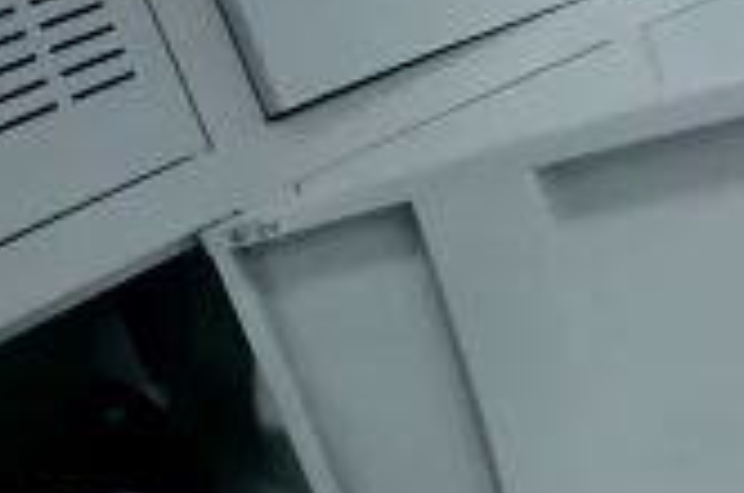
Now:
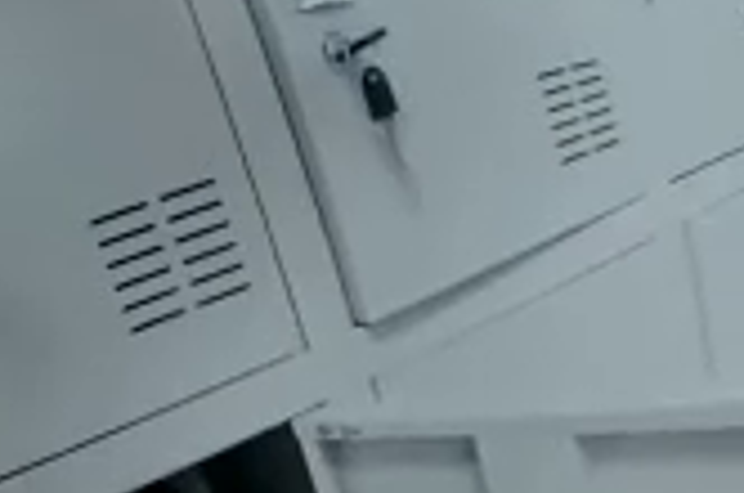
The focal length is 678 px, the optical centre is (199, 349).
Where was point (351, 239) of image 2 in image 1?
[252, 21]
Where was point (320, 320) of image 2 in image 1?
[223, 114]
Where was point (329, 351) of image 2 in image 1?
[238, 151]
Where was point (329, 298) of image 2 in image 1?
[232, 88]
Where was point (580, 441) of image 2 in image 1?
[543, 175]
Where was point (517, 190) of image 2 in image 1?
out of view
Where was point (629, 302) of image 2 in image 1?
[590, 108]
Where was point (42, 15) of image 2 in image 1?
out of view
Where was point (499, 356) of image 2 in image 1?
[445, 159]
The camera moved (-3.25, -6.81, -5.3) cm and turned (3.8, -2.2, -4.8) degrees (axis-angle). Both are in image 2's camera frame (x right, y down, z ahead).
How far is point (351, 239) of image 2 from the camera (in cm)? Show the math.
In image 1: (252, 21)
Lens distortion: too large to triangulate
Depth by eye ≈ 34.1 cm
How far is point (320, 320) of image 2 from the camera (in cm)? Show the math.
In image 1: (223, 114)
Lens distortion: too large to triangulate
Depth by eye ≈ 35.0 cm
